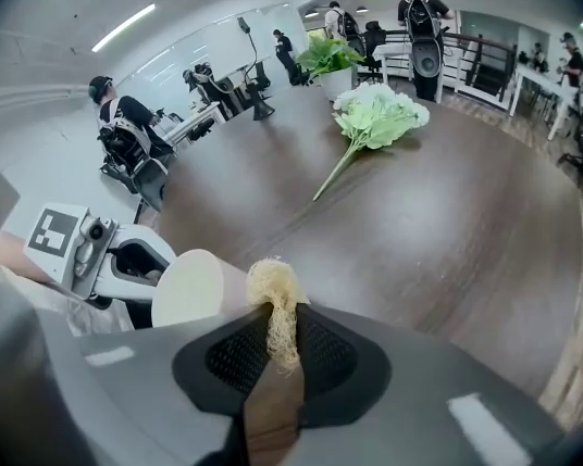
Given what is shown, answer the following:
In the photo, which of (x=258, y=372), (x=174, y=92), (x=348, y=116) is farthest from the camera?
(x=174, y=92)

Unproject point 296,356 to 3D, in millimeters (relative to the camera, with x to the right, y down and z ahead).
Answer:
(4, 91, 105)

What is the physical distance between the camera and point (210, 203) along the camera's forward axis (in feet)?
1.08

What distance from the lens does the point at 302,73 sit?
2.35 m

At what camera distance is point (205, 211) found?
0.32m

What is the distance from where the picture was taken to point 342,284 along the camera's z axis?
16.4 centimetres

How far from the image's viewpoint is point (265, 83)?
9.597 feet

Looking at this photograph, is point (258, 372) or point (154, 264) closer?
point (258, 372)

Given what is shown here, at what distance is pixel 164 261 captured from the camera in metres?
0.16

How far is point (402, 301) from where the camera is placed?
0.440 ft

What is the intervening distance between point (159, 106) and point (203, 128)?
117.3 cm

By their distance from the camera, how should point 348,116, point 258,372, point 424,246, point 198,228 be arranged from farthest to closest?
point 198,228, point 348,116, point 424,246, point 258,372

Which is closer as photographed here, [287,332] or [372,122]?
[287,332]

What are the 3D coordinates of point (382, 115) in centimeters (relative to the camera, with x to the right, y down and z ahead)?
(15.1, -19.2, 21.4)

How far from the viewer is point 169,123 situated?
2.44 meters

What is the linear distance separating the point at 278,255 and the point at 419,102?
53.9 cm

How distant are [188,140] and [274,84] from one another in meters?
2.37

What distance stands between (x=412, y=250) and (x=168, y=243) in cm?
42.8

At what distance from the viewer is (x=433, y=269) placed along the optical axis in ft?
0.45

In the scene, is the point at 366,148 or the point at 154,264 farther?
the point at 366,148

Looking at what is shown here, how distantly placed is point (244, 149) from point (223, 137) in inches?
9.86

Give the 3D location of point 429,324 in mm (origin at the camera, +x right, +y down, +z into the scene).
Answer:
(125, 84, 114)

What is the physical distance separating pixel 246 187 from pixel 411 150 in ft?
1.03
